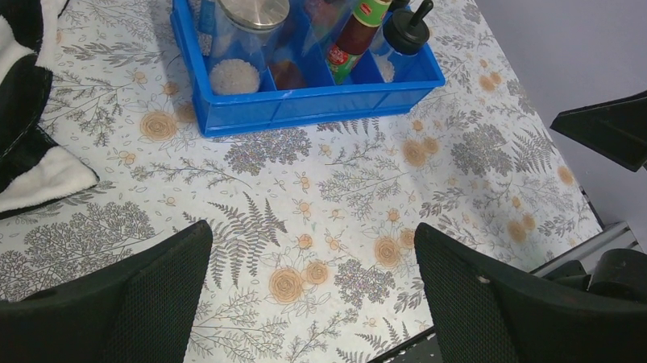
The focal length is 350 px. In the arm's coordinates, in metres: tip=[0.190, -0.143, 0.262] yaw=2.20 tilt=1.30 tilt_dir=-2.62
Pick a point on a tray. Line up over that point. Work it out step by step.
Tray: pixel (268, 109)
Where the gripper would land: (230, 291)
Error right in the picture ≈ 0.016 m
Error up in the picture ≈ 0.201 m
Picture right, in the arm's axes = (cos(yaw), sin(yaw)) = (cos(2.20), sin(2.20)) = (-0.589, 0.808)
Picture up, in the arm's axes = (-sin(yaw), cos(yaw)) = (-0.808, -0.589)
Move = error right × picture right + error up × picture up = 0.016 × (-0.589, 0.808) + 0.201 × (-0.808, -0.589) = (-0.172, -0.105) m
Target = tip + move = (0.190, -0.143) + (-0.172, -0.105) = (0.018, -0.248) m
Distance to move = √((-0.172)² + (-0.105)²) = 0.202 m
Lined up to begin with (within 0.02 m)? 0.202 ≥ 0.02, so no
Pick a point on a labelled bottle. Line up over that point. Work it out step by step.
Labelled bottle: pixel (346, 51)
Where the gripper would land: (230, 291)
Error right in the picture ≈ 0.103 m
Error up in the picture ≈ 0.290 m
Picture right, in the arm's axes = (cos(yaw), sin(yaw)) = (cos(2.20), sin(2.20)) = (-0.589, 0.808)
Picture up, in the arm's axes = (-sin(yaw), cos(yaw)) = (-0.808, -0.589)
Move = error right × picture right + error up × picture up = 0.103 × (-0.589, 0.808) + 0.290 × (-0.808, -0.589) = (-0.295, -0.088) m
Target = tip + move = (0.190, -0.143) + (-0.295, -0.088) = (-0.105, -0.231) m
Distance to move = √((-0.295)² + (-0.088)²) = 0.308 m
Lined up to begin with (within 0.02 m)? 0.308 ≥ 0.02, so no
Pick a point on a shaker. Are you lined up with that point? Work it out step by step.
Shaker: pixel (252, 9)
Where the gripper would land: (230, 291)
Error right in the picture ≈ -0.027 m (measured parallel to the ground, though from here the point appears right of the landing spot)
Error up in the picture ≈ 0.228 m
Picture right, in the arm's axes = (cos(yaw), sin(yaw)) = (cos(2.20), sin(2.20)) = (-0.589, 0.808)
Picture up, in the arm's axes = (-sin(yaw), cos(yaw)) = (-0.808, -0.589)
Move = error right × picture right + error up × picture up = -0.027 × (-0.589, 0.808) + 0.228 × (-0.808, -0.589) = (-0.168, -0.156) m
Target = tip + move = (0.190, -0.143) + (-0.168, -0.156) = (0.022, -0.299) m
Distance to move = √((-0.168)² + (-0.156)²) = 0.229 m
Lined up (within 0.02 m)? 0.229 ≥ 0.02, so no
